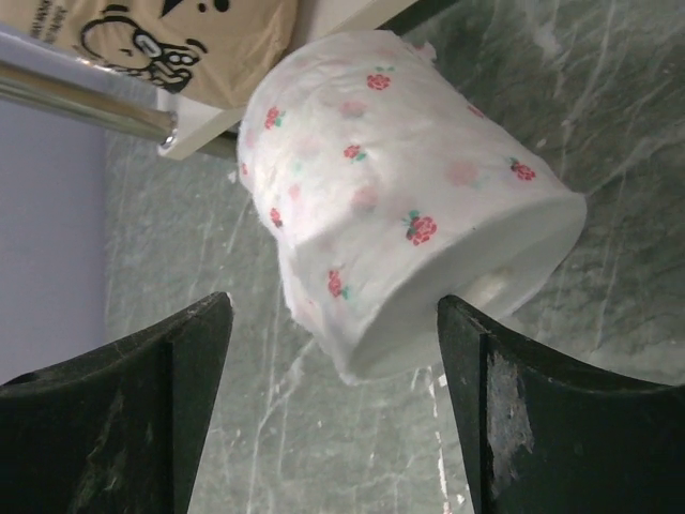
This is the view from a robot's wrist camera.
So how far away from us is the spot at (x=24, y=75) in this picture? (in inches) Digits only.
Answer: 9.9
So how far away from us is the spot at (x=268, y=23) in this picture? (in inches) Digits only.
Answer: 8.1
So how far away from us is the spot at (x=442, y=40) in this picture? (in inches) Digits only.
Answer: 9.6
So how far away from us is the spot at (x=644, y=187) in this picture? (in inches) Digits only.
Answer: 6.8
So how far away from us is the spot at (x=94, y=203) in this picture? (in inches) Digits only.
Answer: 23.8
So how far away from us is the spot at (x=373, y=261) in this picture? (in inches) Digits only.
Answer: 5.0
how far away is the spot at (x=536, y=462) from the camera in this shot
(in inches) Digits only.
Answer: 3.1
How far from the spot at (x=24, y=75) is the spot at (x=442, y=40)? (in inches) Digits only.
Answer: 9.9
